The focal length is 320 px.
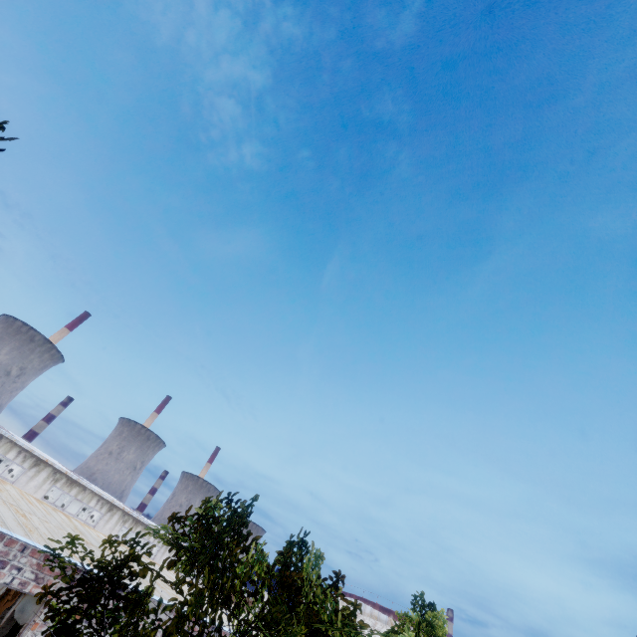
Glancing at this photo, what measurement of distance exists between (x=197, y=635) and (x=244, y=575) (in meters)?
1.10

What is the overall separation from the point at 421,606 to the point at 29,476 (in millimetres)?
29065

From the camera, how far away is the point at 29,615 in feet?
53.7

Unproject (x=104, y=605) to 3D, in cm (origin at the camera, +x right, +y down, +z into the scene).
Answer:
(-329, 441, 489)

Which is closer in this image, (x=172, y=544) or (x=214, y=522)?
(x=172, y=544)

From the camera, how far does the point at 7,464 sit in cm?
3512

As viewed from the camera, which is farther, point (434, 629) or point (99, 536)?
point (434, 629)

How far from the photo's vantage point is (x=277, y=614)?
5.33 m

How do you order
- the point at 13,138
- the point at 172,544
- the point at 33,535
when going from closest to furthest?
the point at 13,138 → the point at 172,544 → the point at 33,535

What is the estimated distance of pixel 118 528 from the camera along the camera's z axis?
1163 inches

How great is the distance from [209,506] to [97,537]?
27.7ft

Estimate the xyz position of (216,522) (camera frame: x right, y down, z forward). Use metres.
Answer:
(-2.34, 4.68, 7.32)

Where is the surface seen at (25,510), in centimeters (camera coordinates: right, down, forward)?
(-869, 568, 944)

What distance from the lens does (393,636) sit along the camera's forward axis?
4.84m

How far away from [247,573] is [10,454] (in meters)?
28.5

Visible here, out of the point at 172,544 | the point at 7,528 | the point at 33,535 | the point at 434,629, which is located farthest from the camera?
the point at 434,629

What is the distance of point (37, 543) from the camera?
739 cm

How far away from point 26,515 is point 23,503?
1.48m

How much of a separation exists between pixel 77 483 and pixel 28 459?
14.6ft

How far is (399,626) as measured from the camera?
57.7 feet

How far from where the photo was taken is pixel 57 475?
2580 centimetres

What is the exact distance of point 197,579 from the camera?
558 cm

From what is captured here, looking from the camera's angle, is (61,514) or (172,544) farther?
(61,514)
